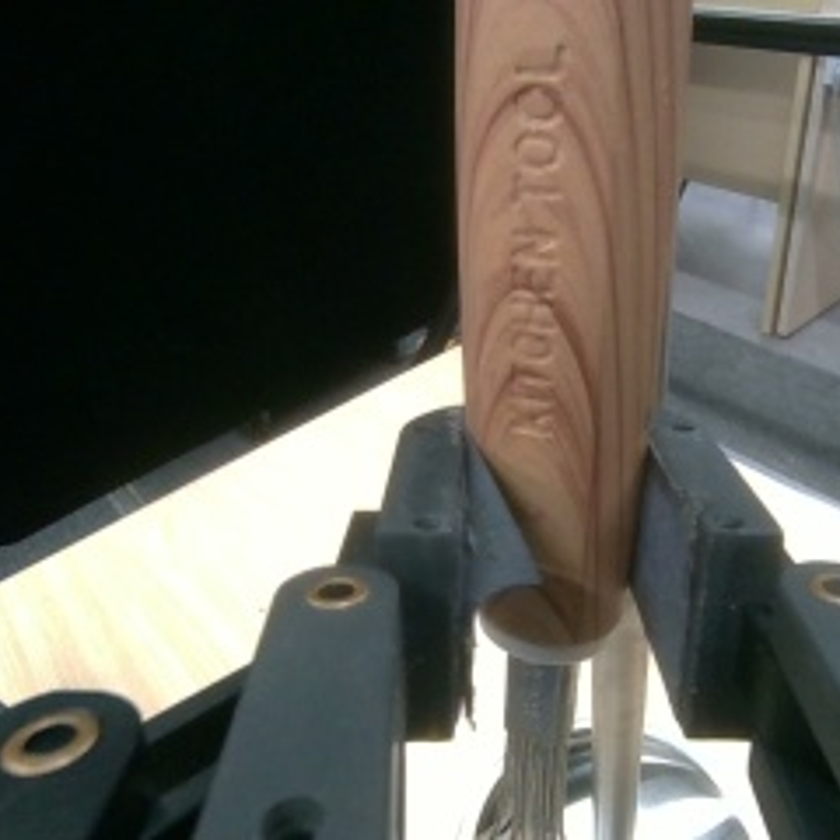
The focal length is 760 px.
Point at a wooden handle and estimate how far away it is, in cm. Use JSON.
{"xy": [568, 61], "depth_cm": 7.7}
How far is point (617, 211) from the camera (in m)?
0.082
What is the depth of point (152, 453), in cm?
117.4
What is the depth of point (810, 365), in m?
1.958
